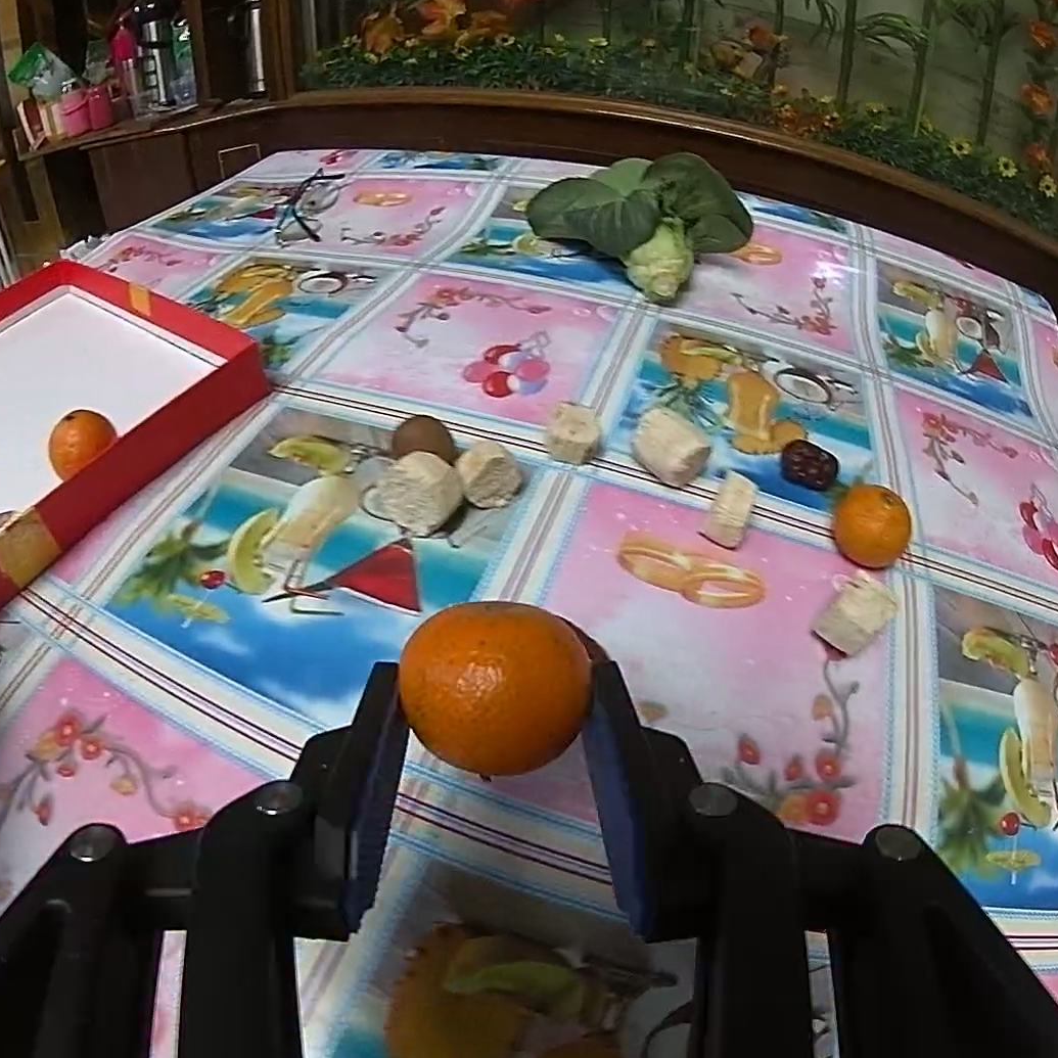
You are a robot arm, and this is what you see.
> With a depth crop keeping only points farther than some threshold, which of the mandarin at <80, 438> or the orange at <495, 678> could be kept while the other is removed?
The mandarin
> Shove the mandarin at <80, 438> away from the orange at <495, 678>: does it go right or left in this picture?
Left
> Rotate this image 180 degrees: would the leafy vegetable at <642, 212> then appear higher than the mandarin at <80, 438>?
No
> If someone wrongly assumed the mandarin at <80, 438> and the leafy vegetable at <642, 212> were equally far from the camera, would they underestimate or overestimate how big the leafy vegetable at <642, 212> is compared with the mandarin at <80, 438>?
Underestimate
> Working up from the photo's lower edge, would the orange at <495, 678> be met later than the leafy vegetable at <642, 212>?
No
> Suppose the robot picks up the mandarin at <80, 438>, then the leafy vegetable at <642, 212>. Which way does its hand move between the picks, left or right?
Right
